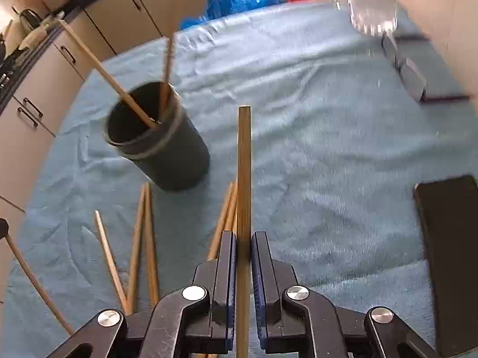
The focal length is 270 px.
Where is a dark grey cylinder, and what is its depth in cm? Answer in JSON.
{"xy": [171, 152], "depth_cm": 25.4}
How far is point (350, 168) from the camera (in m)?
0.26
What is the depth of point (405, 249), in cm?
19.8
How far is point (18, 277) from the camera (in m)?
0.31
